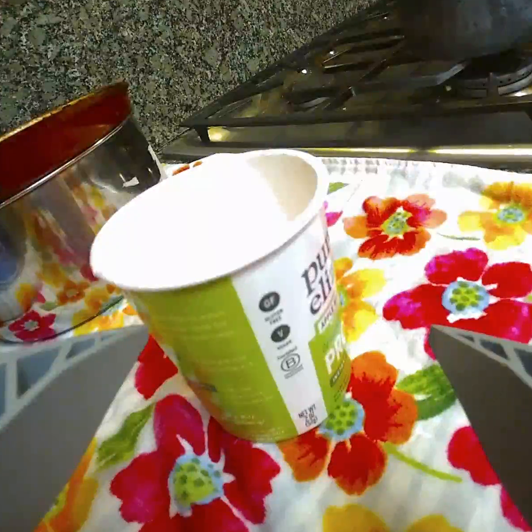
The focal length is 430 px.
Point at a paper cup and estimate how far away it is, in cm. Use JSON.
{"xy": [225, 239], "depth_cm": 19.1}
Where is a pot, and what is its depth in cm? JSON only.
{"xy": [0, 230], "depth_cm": 23.9}
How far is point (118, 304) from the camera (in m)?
0.299
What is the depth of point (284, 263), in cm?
12.4
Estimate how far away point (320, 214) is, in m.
0.136
